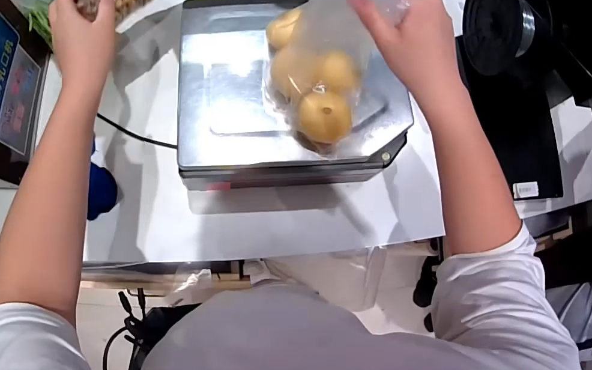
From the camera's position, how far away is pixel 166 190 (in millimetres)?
633

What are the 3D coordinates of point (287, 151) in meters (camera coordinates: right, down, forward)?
(-0.012, -0.046, 0.509)

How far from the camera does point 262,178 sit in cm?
55.0

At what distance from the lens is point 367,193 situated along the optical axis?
2.232ft

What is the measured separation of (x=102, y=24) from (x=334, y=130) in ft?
1.020

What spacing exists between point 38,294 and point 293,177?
386 mm

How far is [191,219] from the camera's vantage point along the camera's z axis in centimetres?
63.3

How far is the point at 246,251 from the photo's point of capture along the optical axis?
0.644 metres

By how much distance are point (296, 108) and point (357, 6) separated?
18.3cm

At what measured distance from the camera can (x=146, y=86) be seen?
670 millimetres

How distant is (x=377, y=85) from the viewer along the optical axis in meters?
0.529

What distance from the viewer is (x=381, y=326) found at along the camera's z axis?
1.444 m

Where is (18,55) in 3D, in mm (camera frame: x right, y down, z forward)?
(-520, -235, 522)

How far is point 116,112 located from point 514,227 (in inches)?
27.09

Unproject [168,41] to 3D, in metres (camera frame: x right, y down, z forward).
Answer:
(-0.258, -0.294, 0.686)

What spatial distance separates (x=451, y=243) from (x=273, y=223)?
0.332m

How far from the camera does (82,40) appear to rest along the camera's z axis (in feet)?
1.032
